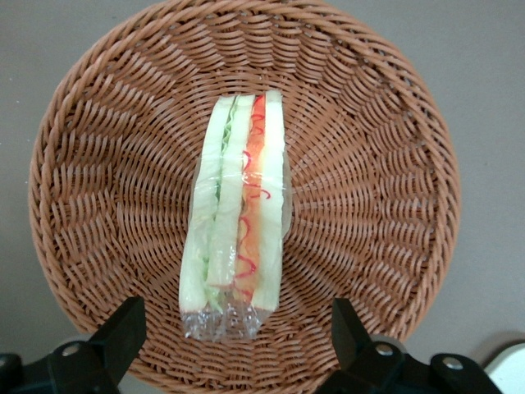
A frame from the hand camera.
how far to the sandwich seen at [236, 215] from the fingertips About 4.5 centimeters.
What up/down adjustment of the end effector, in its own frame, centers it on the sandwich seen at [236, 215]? Up by 4.4 centimeters.
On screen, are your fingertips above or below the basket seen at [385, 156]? Below.
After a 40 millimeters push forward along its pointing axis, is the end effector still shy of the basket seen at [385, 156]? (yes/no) Yes.
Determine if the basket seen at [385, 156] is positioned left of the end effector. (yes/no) No.
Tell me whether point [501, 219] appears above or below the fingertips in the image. Above.
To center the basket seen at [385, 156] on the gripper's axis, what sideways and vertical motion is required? Right by 10.5 centimeters, up by 7.2 centimeters.
